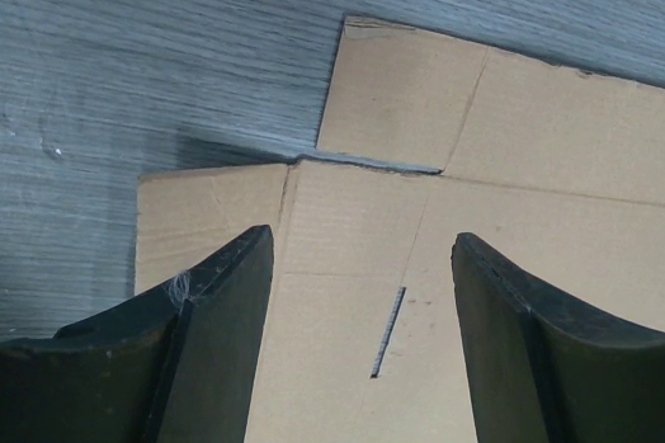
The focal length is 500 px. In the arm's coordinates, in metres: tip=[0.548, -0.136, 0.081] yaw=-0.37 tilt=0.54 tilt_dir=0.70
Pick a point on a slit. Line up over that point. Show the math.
Slit: at (387, 331)
Where the gripper would land: (317, 158)
Offset right in the picture ≈ 0.034 m
Offset up in the picture ≈ -0.099 m
Picture right, in the arm's axes = (cos(yaw), sin(yaw)) = (cos(-0.37), sin(-0.37)) = (0.932, -0.362)
Picture up, in the arm's axes = (-sin(yaw), cos(yaw)) = (0.362, 0.932)
Move = offset right × picture right + offset up × picture up = 0.034 × (0.932, -0.362) + (-0.099) × (0.362, 0.932) = (-0.004, -0.105) m
Target = tip + move = (0.548, -0.136) + (-0.004, -0.105) = (0.544, -0.241) m
Distance to move = √((-0.004)² + (-0.105)²) = 0.105 m
Lined up before moving (within 0.02 m)? 0.105 ≥ 0.02, so no
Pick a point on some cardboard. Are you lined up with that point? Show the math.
Cardboard: at (555, 187)
Where the gripper would land: (317, 158)
Offset right in the picture ≈ 0.117 m
Offset up in the picture ≈ -0.025 m
Picture right, in the arm's axes = (cos(yaw), sin(yaw)) = (cos(-0.37), sin(-0.37)) = (0.932, -0.362)
Picture up, in the arm's axes = (-sin(yaw), cos(yaw)) = (0.362, 0.932)
Move = offset right × picture right + offset up × picture up = 0.117 × (0.932, -0.362) + (-0.025) × (0.362, 0.932) = (0.100, -0.066) m
Target = tip + move = (0.548, -0.136) + (0.100, -0.066) = (0.648, -0.202) m
Distance to move = √(0.100² + (-0.066)²) = 0.120 m
Lined up (within 0.02 m)? 0.120 ≥ 0.02, so no
